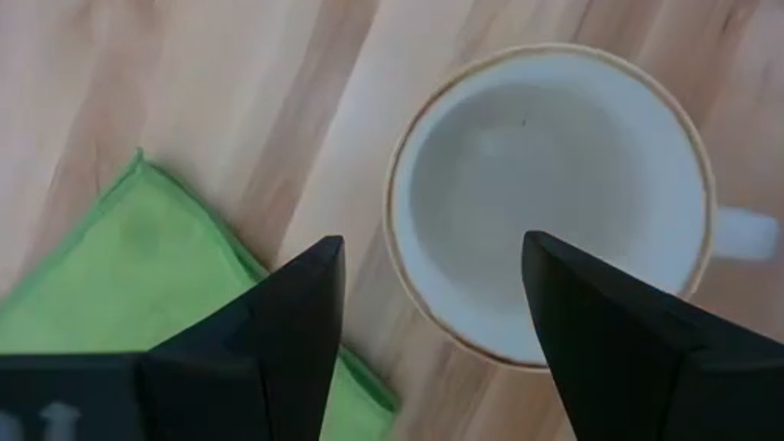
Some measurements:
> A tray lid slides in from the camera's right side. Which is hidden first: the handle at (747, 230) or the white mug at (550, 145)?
the handle
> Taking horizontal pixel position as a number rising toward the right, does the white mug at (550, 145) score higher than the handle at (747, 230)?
no
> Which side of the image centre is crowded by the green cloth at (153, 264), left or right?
left
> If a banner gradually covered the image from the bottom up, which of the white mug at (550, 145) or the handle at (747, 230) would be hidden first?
the handle
